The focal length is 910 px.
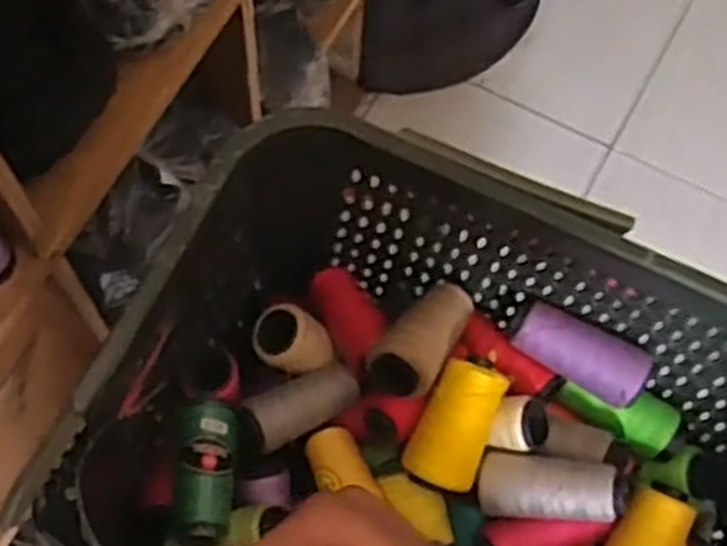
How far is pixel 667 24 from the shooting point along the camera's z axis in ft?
5.33

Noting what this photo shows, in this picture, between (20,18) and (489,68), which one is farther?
(489,68)

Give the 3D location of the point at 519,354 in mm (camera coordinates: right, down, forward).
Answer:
(129, 68, 765)

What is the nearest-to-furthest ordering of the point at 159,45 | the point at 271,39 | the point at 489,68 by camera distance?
the point at 159,45 → the point at 271,39 → the point at 489,68

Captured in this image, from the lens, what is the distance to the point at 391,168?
0.70 meters

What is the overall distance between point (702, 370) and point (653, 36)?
1.00 metres

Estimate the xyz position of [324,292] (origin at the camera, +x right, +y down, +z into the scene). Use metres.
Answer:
(-0.035, 0.018, 0.797)

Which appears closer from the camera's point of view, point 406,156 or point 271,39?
point 406,156

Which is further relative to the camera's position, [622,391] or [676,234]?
[676,234]

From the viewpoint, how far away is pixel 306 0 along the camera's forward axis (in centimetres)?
119.9

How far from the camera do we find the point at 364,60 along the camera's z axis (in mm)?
1493

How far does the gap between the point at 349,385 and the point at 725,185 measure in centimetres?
104.5

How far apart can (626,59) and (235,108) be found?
0.80 m

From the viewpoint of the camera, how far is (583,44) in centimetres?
158.6

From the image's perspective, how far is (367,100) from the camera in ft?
5.10

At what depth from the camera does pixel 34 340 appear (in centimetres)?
103.8

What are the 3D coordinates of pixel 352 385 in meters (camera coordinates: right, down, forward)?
(-0.009, 0.097, 0.776)

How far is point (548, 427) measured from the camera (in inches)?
29.36

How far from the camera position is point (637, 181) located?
1520 mm

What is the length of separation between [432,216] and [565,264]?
0.11 m

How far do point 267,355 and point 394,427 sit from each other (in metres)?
0.13

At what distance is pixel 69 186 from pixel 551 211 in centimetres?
40.9

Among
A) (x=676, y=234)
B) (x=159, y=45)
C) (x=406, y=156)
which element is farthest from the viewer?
(x=676, y=234)
